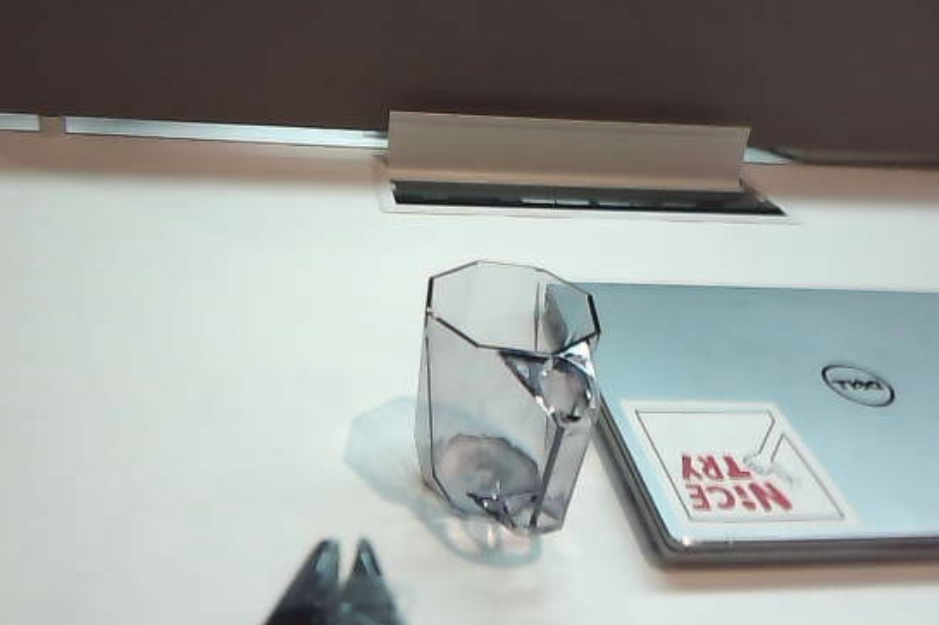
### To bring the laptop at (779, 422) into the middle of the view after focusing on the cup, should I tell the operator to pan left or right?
Right

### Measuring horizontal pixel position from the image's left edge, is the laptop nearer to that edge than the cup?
No

